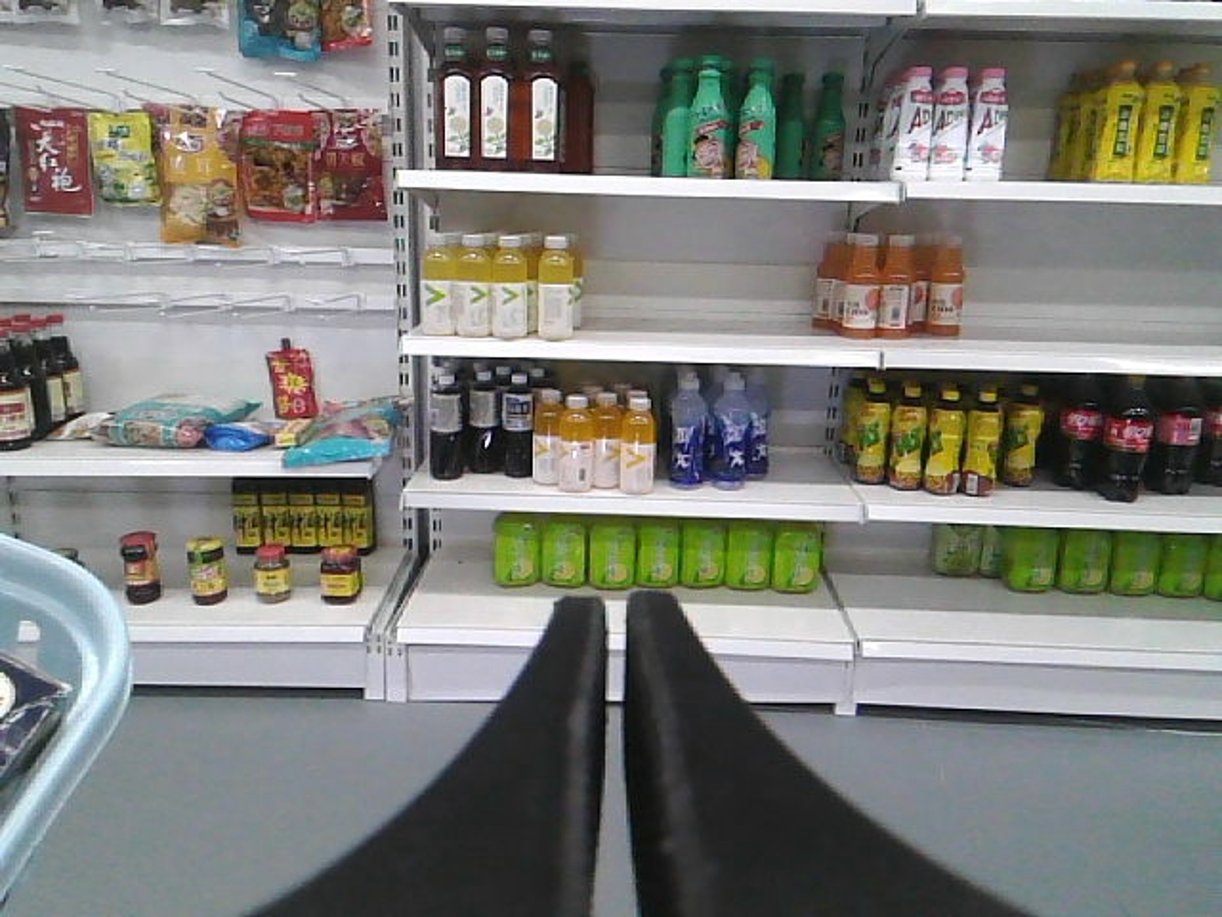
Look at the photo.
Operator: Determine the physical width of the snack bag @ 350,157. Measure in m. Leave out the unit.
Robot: 0.13
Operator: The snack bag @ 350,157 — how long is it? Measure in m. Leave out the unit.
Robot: 0.22
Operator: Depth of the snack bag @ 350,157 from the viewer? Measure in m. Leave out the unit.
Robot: 1.96
